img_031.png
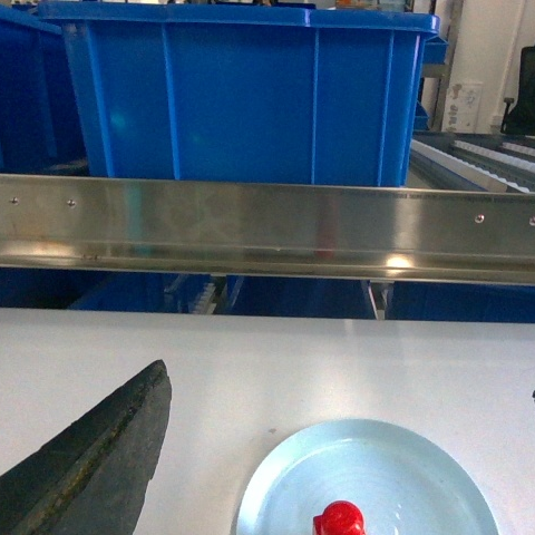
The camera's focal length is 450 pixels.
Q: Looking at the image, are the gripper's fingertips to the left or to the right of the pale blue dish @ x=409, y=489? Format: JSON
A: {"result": "left"}
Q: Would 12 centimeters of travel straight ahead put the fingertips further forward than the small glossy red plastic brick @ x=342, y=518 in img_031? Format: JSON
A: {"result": true}
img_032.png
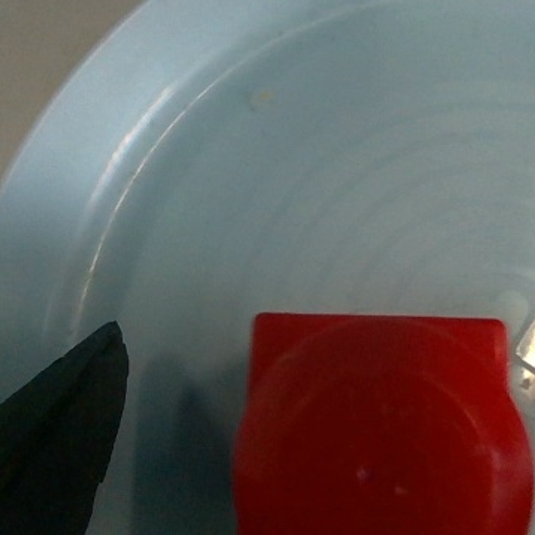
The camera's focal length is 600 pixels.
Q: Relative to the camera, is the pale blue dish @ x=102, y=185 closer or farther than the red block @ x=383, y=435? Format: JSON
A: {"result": "farther"}
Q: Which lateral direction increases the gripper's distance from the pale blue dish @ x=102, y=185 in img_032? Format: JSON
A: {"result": "right"}
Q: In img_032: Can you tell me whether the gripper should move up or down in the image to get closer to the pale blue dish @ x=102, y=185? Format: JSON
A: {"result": "up"}
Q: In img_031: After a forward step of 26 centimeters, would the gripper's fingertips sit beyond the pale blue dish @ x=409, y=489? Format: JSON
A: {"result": true}
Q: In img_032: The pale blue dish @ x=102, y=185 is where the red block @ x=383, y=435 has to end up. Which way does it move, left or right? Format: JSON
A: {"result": "left"}
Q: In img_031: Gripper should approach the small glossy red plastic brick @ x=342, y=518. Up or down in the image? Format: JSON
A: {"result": "down"}
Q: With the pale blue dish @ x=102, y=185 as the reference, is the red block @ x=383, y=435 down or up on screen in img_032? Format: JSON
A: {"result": "down"}
